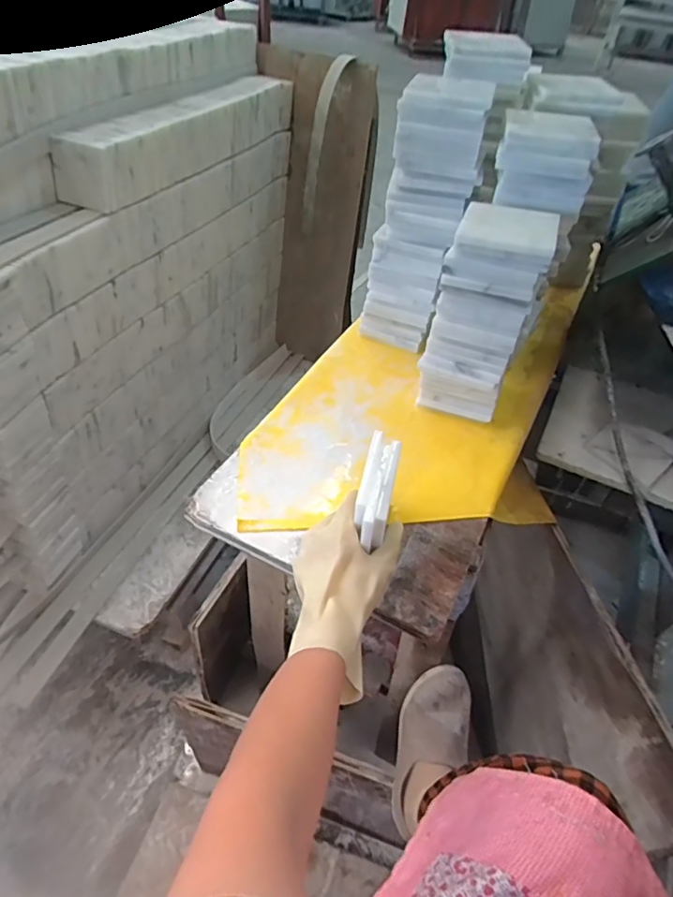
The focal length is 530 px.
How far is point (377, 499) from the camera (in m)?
0.48
